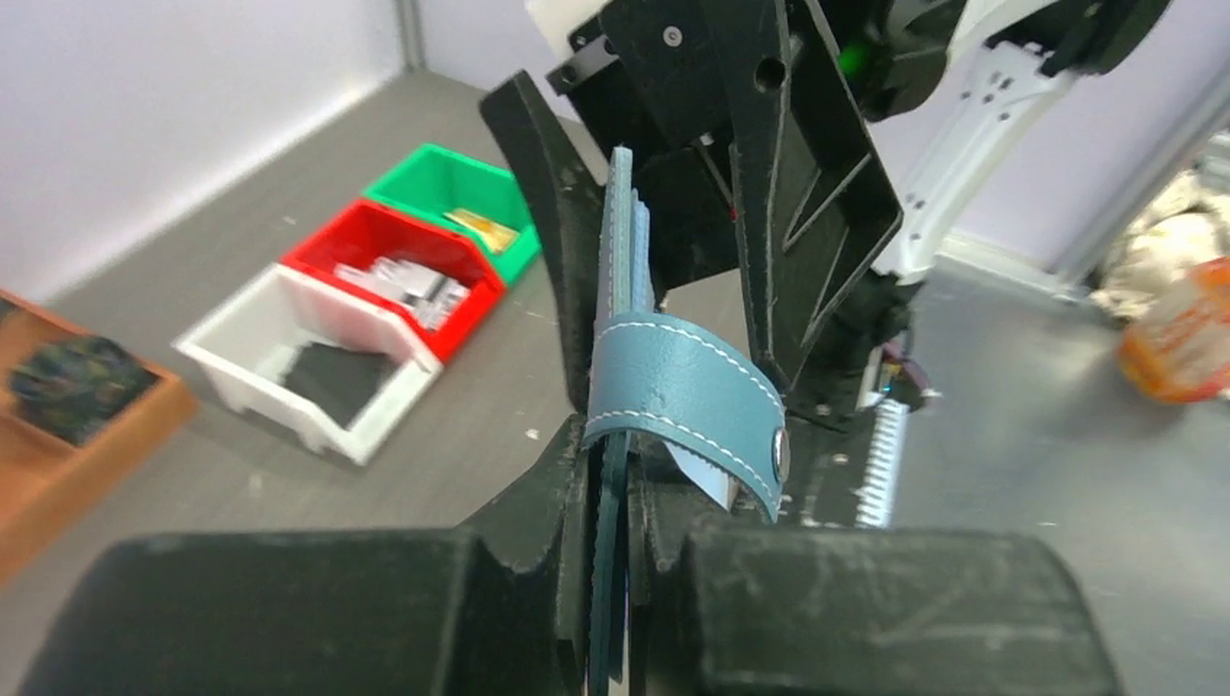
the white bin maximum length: 19.1cm
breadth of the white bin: 12.6cm
